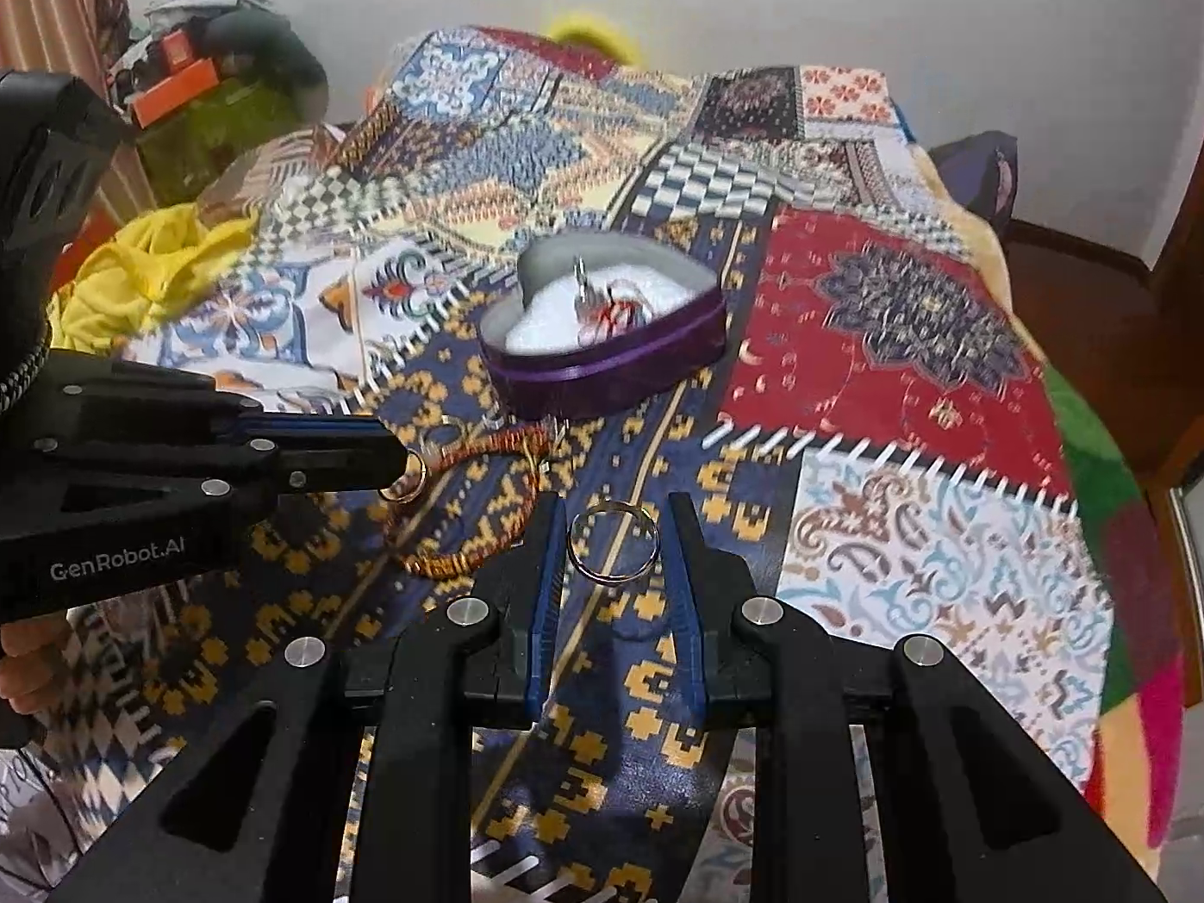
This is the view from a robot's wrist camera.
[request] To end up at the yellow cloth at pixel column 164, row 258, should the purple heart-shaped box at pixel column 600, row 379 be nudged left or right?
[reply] left
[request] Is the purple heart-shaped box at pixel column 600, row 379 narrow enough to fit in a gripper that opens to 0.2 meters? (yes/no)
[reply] yes
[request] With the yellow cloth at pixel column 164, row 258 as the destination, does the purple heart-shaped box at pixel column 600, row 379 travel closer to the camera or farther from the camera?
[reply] farther
